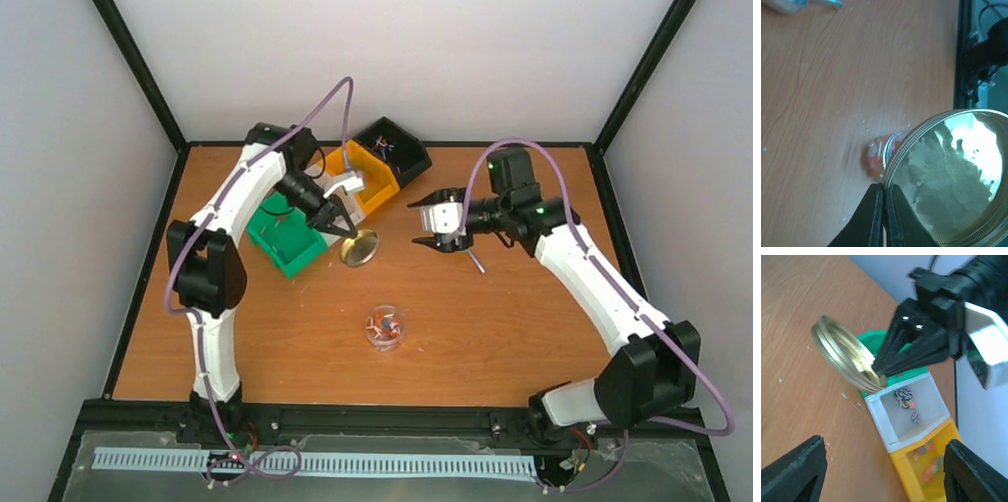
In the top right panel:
the gold lid at [962, 175] observed depth ... 112 millimetres
less depth (point [962, 61] vs point [867, 128]) ... point [867, 128]
depth reading for point [846, 80] ... 322 millimetres
point [991, 211] camera depth ... 119 millimetres
point [950, 161] depth ... 109 millimetres
point [985, 54] depth (from camera) ... 458 millimetres
depth to point [842, 40] ... 333 millimetres
true distance the gold lid at [962, 175] to point [991, 211] ... 32 millimetres
